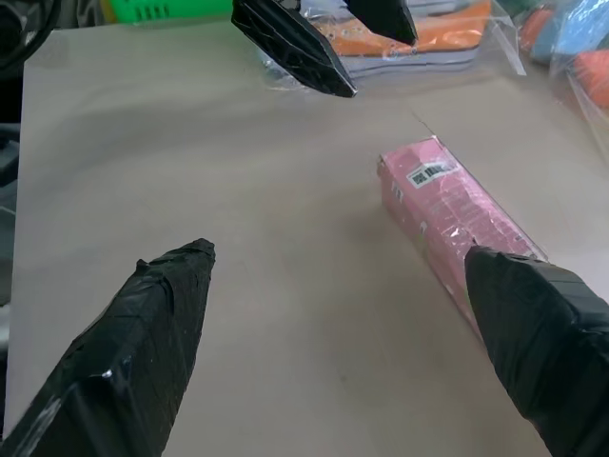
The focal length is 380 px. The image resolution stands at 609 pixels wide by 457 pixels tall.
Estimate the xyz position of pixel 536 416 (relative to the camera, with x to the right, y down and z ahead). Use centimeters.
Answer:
(4.5, 3.5, 7.0)

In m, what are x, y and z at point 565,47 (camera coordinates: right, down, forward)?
(0.280, -0.190, 0.388)

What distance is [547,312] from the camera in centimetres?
6.7

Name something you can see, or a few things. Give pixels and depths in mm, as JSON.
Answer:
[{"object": "box", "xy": [456, 218], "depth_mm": 226}]

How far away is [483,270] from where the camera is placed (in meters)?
0.089

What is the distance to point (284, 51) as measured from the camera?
17.9 centimetres

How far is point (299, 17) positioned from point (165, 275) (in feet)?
0.500

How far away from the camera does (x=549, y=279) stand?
71mm

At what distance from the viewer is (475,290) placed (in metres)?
0.093

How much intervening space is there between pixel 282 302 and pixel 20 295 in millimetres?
180

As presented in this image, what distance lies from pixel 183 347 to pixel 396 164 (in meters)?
0.209

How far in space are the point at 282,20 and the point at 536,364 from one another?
171 mm

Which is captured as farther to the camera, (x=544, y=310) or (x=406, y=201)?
(x=406, y=201)

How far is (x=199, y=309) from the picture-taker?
9.0 cm

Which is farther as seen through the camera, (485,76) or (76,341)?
(485,76)

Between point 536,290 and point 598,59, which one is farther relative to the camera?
point 598,59

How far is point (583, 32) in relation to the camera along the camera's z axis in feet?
1.231

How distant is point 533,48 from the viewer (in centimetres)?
41.2
